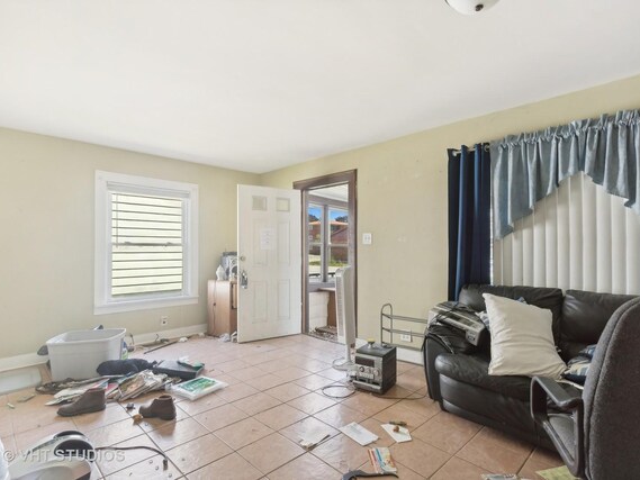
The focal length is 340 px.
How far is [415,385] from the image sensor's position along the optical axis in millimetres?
2965

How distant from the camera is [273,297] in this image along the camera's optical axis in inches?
181

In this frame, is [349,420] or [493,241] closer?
[349,420]

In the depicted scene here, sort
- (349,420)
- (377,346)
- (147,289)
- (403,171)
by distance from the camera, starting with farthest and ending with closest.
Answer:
1. (147,289)
2. (403,171)
3. (377,346)
4. (349,420)

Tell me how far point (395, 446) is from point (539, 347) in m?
1.10

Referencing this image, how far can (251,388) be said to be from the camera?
2.91 m

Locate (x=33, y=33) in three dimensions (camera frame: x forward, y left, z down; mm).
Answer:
(1974, 1666, -1203)

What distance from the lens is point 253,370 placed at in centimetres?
333

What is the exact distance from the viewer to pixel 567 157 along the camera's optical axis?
8.45 ft

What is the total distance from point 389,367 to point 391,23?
253 centimetres

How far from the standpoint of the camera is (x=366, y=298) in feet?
13.2

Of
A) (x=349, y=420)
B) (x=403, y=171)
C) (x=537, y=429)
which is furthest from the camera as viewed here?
(x=403, y=171)

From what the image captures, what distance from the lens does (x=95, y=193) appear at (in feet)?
13.1

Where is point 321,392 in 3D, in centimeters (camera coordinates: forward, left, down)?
(280, -1, 127)

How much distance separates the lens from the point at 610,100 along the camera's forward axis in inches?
96.9

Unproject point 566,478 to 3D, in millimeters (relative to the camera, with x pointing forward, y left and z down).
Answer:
(1695, -1253, 1212)

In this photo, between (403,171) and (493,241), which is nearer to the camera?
(493,241)

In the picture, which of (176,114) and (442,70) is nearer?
(442,70)

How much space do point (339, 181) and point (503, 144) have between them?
2.02 m

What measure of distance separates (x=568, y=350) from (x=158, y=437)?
2805mm

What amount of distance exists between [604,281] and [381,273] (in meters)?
1.98

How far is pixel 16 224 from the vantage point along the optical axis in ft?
11.5

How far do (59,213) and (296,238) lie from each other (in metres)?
2.79
